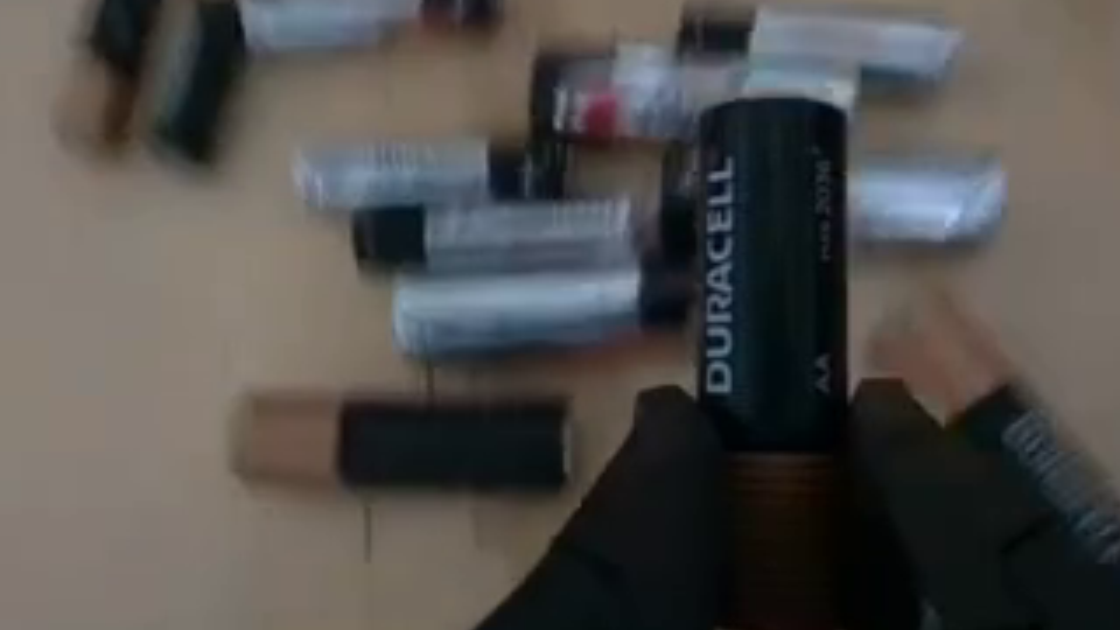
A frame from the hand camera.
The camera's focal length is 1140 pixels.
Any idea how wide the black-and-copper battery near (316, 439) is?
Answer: 1.3 cm
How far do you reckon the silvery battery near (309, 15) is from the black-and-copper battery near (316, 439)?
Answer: 7.2 cm
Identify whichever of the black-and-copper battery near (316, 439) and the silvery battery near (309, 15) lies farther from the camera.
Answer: the silvery battery
